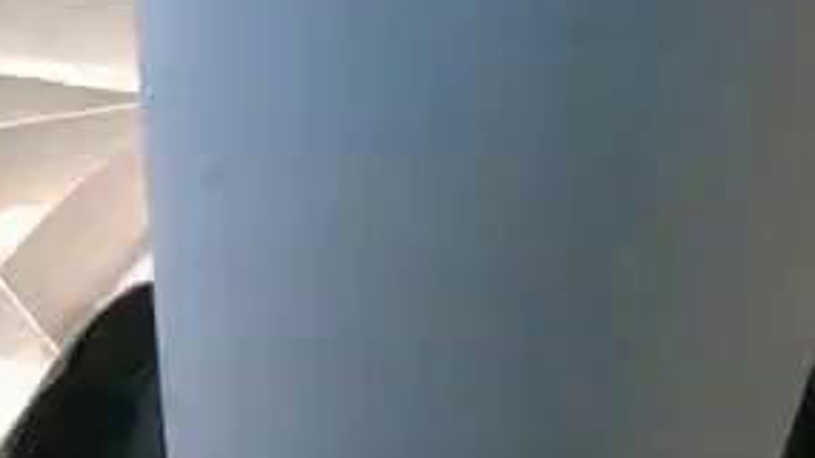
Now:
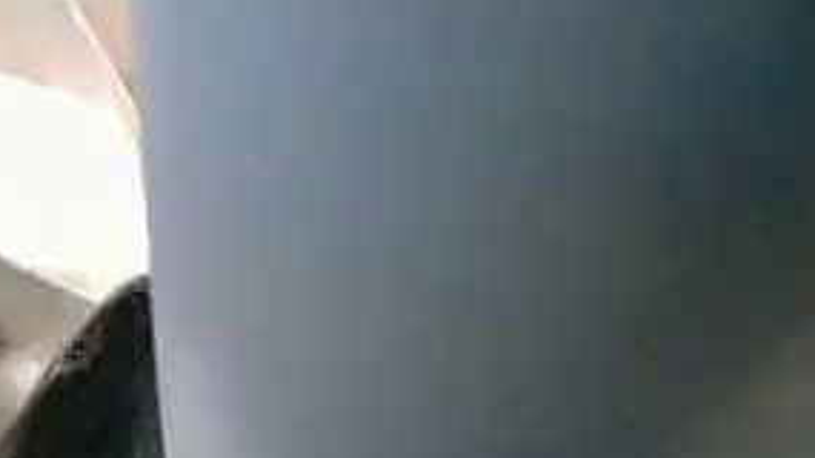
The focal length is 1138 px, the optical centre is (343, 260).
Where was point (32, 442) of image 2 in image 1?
on the gripper
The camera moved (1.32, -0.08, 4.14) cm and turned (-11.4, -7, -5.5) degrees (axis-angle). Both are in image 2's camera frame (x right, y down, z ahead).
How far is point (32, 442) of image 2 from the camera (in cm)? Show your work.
In image 1: it moves with the camera, so can't triangulate
Depth by eye ≈ 7.7 cm
